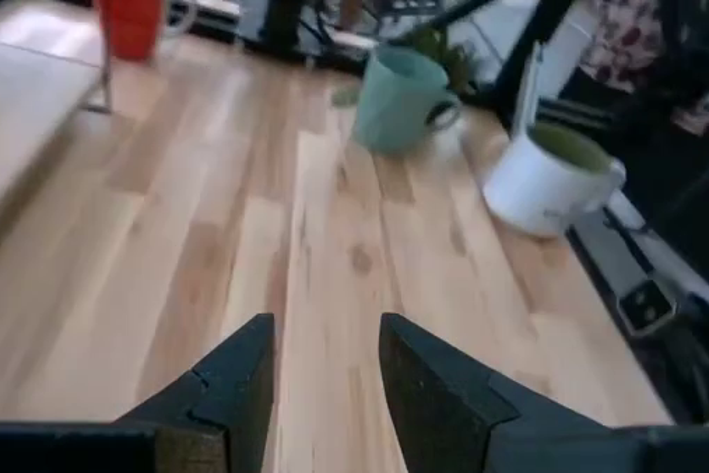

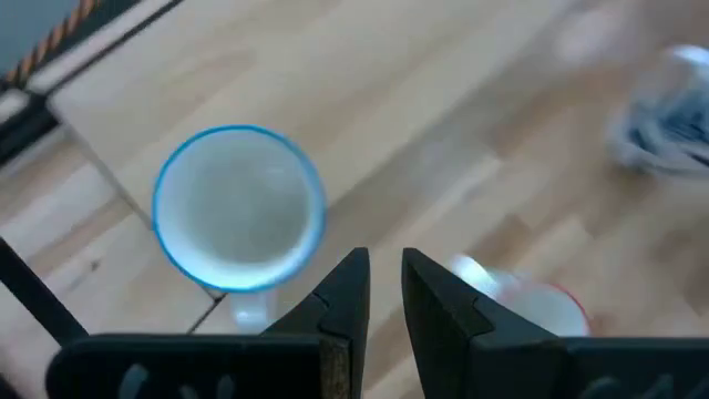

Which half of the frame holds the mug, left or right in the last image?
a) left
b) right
a
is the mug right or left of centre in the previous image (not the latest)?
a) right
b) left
a
